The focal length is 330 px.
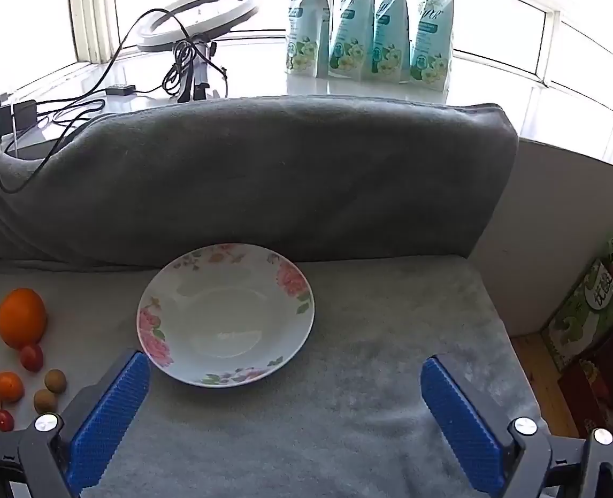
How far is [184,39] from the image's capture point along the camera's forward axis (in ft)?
1.379

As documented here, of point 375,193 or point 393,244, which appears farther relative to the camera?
point 393,244

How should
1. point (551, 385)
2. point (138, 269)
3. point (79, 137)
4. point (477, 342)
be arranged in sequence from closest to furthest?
point (79, 137) < point (477, 342) < point (138, 269) < point (551, 385)

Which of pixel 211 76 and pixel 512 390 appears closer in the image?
pixel 512 390

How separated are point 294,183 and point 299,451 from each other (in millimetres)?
251

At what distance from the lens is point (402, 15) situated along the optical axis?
0.358m

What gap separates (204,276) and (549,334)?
0.726 m

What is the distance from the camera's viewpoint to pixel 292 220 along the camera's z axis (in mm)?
361

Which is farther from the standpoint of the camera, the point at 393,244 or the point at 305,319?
the point at 393,244

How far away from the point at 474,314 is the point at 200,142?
13.62 inches

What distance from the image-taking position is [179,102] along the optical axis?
0.975 ft

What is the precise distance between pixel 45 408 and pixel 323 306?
1.033 feet

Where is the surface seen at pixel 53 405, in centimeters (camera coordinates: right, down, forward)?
(-24.3, 15.2, 22.3)

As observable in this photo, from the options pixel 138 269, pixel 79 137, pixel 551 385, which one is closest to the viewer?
pixel 79 137

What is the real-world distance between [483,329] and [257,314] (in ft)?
0.834

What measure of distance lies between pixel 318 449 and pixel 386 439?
0.191 feet

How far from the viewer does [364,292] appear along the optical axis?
0.370 m

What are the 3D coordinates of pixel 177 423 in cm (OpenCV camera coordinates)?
(-11.1, 15.3, 24.4)

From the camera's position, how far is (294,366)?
0.298 meters

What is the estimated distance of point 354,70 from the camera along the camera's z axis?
1.378 ft

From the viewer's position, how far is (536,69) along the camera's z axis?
0.942 meters

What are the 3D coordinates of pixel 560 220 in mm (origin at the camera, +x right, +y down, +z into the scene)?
(403, -49, 405)

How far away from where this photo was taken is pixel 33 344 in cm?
26.1
